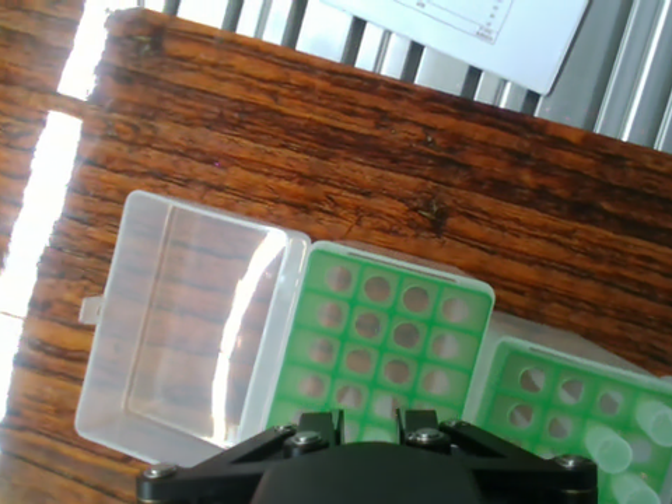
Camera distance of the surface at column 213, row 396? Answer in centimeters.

41.5 cm.

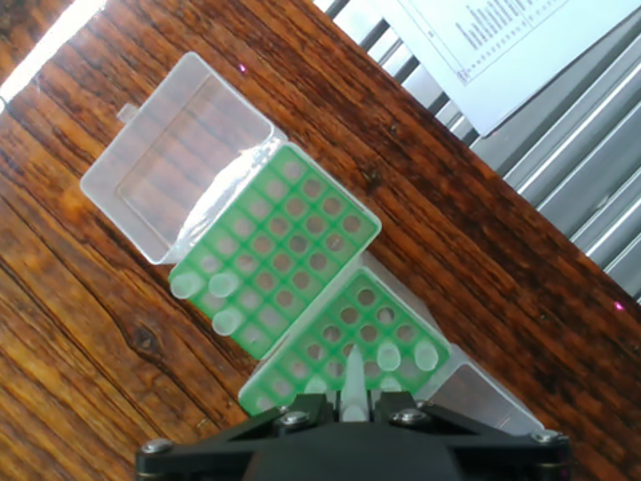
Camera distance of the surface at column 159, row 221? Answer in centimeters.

53.4 cm.

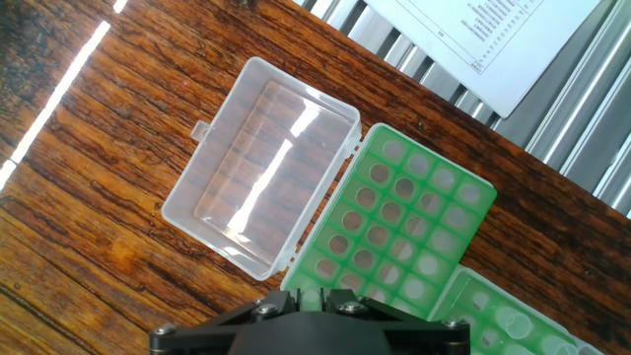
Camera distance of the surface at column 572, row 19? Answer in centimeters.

41.4 cm.

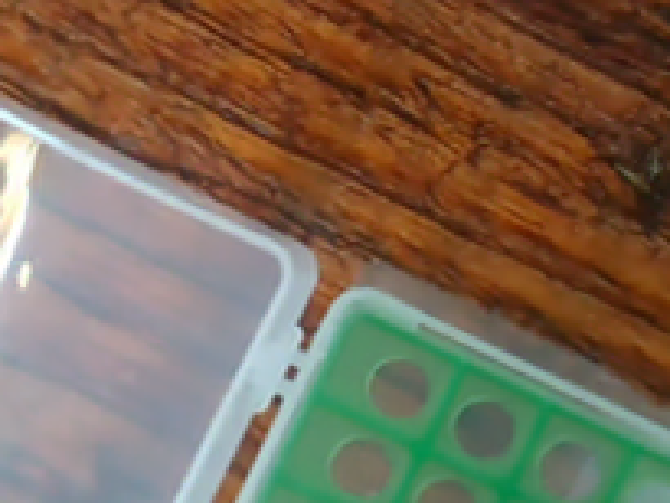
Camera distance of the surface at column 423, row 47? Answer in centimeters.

40.6 cm.

